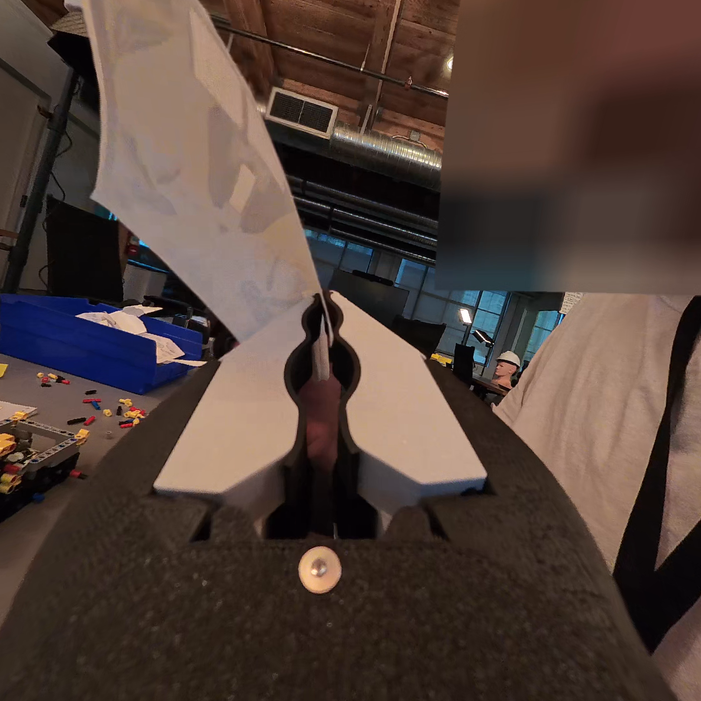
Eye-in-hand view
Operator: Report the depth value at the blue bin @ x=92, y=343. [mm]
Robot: Maybe 564 millimeters.
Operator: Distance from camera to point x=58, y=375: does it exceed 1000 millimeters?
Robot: no
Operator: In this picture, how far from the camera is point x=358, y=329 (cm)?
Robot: Roughly 10.9 centimeters from the viewpoint.
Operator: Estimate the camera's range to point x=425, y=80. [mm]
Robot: Its depth is about 3391 millimeters.
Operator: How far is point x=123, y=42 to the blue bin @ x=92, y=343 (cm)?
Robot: roughly 62.3 centimeters
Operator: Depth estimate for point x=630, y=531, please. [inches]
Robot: Around 8.6 inches.
